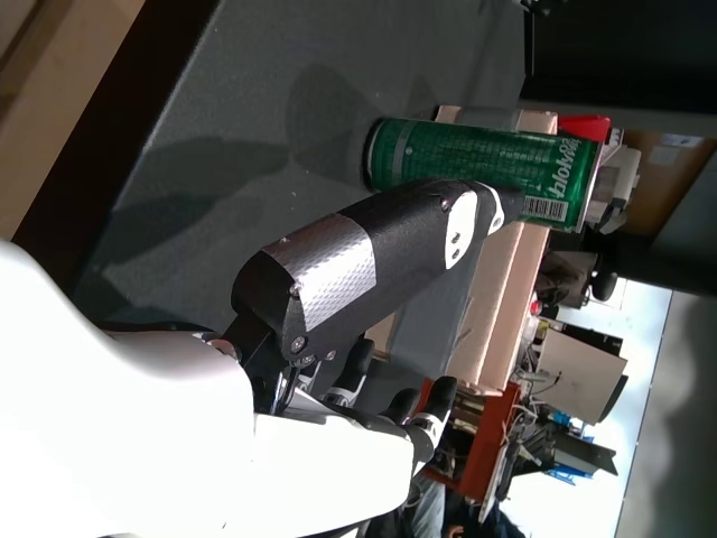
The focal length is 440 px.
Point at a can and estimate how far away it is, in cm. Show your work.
Pixel: (482, 168)
Opposite edges: (367, 140), (591, 188)
Size in the image = √((591 − 367)² + (188 − 140)²) = 229 px
True size ≈ 13.0 cm
Depth = focal length × true size ÷ size in the image = 440 × 13.0 ÷ 229 = 25.0 cm
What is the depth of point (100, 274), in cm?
13.9
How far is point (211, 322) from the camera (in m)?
0.190
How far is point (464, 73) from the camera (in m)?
0.405
